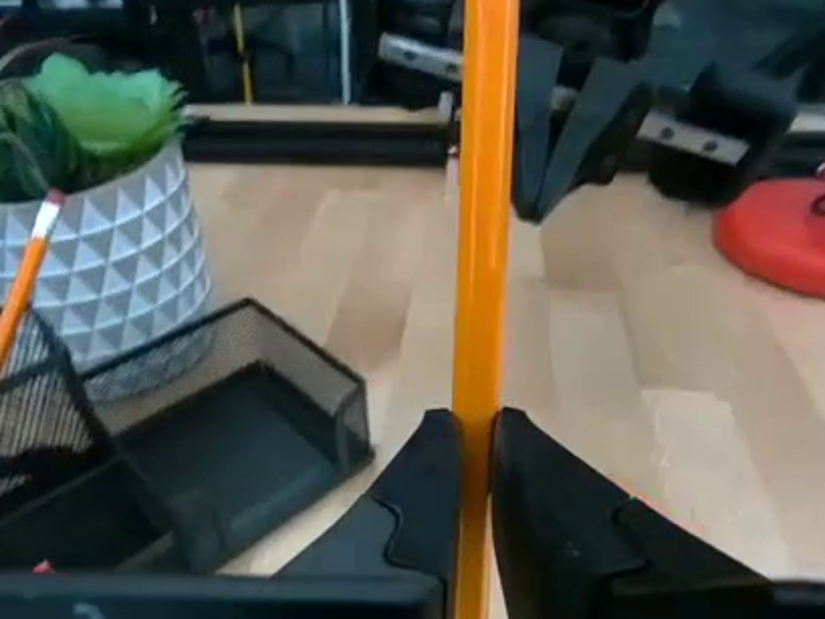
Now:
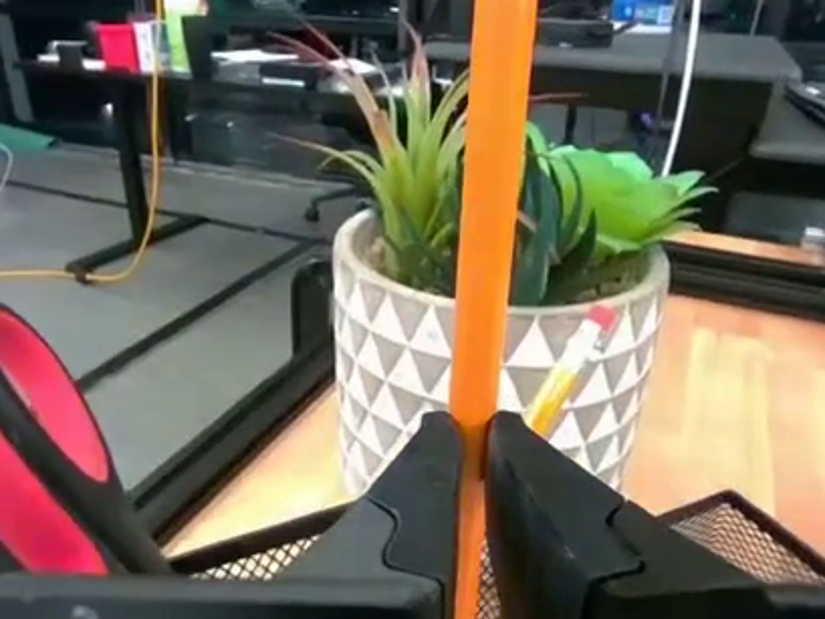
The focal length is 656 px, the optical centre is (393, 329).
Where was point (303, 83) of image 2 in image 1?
[21, 2]
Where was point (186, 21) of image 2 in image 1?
out of view
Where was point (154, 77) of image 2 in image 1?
out of view
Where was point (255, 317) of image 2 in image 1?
hidden
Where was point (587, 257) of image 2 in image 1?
[82, 157]
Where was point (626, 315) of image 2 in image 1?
[120, 194]
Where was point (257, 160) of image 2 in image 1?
hidden
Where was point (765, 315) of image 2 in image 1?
[389, 170]
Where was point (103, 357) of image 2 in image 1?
out of view
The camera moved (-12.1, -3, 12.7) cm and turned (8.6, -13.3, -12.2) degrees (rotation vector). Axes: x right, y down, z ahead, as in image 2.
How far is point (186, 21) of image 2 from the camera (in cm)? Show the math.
Same point in image 1: out of view, so can't triangulate
Depth by eye ≈ 191.7 cm
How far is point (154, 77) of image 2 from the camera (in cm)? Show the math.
Same point in image 1: out of view, so can't triangulate
Depth by eye ≈ 197.9 cm
